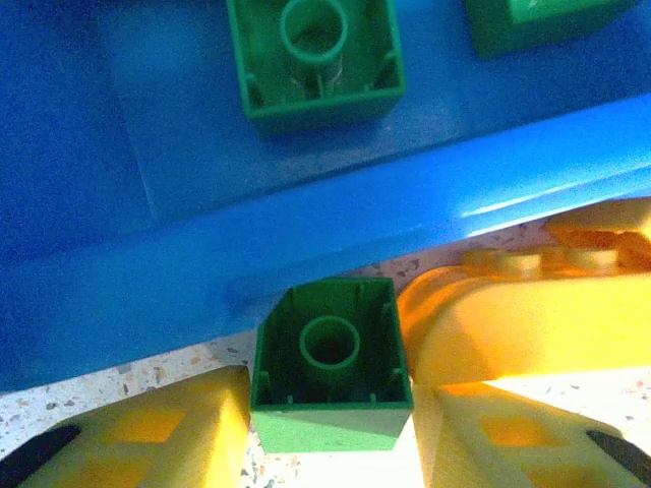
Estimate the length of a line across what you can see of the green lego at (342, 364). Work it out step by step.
True span ≈ 3.0 cm
Opposite edges: (254, 366), (405, 363)
Span in pixels = √((405 - 254)² + (366 - 363)²) = 151 px
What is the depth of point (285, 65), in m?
0.088
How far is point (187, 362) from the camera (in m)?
0.105
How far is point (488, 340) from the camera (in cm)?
7.5
